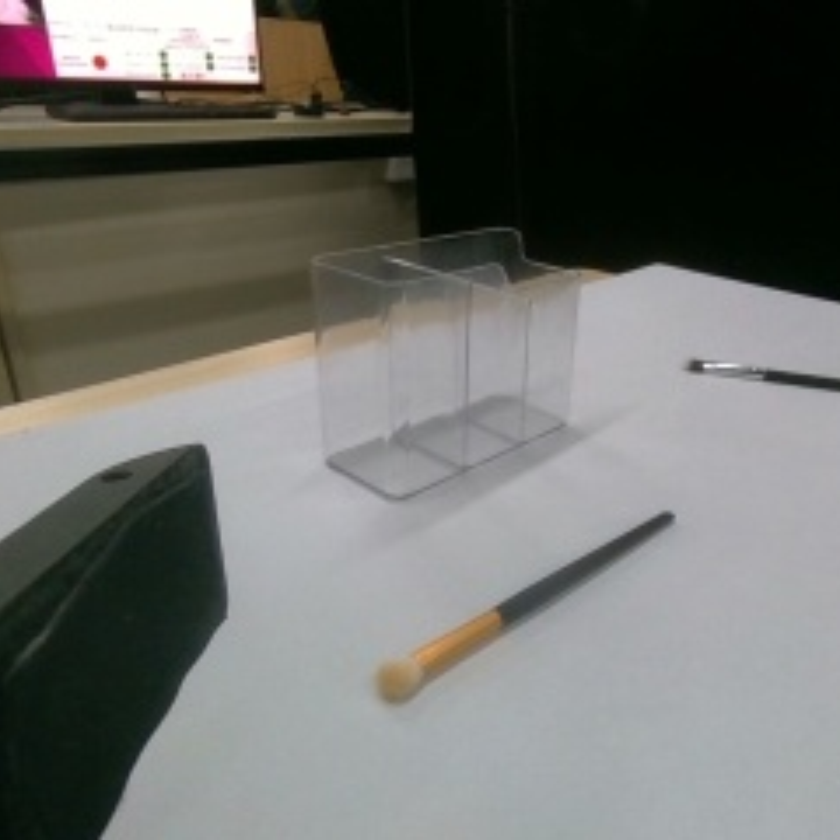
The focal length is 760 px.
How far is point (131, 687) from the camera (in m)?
0.071
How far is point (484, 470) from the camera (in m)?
0.377
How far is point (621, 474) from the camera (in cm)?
37.8
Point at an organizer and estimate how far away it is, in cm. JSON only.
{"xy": [446, 316], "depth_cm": 32.8}
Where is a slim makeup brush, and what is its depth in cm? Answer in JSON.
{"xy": [404, 673], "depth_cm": 23.7}
